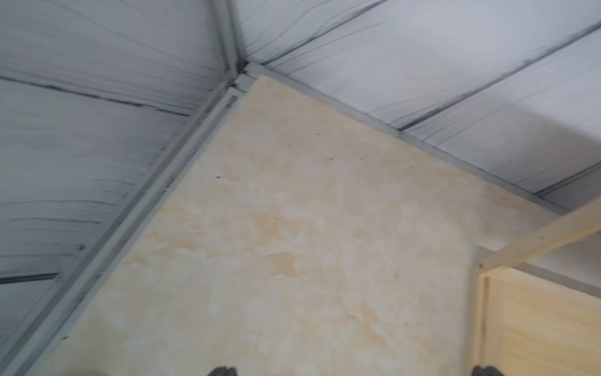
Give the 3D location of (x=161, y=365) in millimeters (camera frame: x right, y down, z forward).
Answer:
(-128, 157, 286)

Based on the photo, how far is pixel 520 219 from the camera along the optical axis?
0.36 meters

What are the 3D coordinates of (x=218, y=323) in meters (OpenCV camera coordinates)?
(-0.080, 0.130, 0.302)

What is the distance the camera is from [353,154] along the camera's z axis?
1.307 ft

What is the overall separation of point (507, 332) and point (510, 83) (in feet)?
0.82

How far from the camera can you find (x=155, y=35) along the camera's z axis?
36.7 cm

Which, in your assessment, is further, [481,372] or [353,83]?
[353,83]

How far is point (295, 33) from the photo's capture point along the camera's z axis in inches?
14.11

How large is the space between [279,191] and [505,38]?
0.28 meters

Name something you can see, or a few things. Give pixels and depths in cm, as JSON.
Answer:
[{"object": "mottled beige tabletop", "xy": [303, 250], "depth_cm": 33.6}, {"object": "pale two-tier wooden shelf", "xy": [573, 362], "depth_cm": 26.0}]

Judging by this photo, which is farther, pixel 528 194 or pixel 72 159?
pixel 528 194

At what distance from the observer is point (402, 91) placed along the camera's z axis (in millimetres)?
349

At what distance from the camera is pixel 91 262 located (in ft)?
1.10

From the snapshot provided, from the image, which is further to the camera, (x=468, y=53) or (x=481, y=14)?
(x=468, y=53)

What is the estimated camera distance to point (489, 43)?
0.27 meters

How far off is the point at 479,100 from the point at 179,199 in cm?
36.2

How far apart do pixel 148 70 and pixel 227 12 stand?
0.363 feet

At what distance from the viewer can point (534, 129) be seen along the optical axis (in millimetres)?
306
